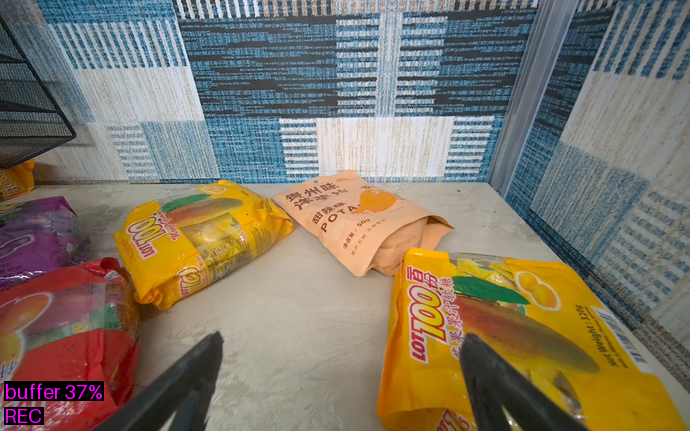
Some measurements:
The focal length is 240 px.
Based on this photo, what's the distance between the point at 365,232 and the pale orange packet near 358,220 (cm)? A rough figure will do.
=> 2
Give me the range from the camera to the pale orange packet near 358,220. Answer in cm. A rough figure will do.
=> 27
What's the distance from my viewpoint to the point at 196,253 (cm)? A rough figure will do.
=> 24
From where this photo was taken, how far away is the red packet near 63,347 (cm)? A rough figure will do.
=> 16
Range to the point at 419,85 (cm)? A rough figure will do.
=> 42
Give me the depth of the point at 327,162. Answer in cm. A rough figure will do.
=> 50
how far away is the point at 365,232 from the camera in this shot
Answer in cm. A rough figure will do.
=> 26
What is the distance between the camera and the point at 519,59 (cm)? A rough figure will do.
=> 39
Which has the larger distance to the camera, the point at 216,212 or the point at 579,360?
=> point at 216,212
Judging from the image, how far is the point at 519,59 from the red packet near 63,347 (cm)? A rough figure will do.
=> 62
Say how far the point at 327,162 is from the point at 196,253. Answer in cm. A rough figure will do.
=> 31
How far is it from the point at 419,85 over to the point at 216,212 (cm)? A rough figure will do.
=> 38
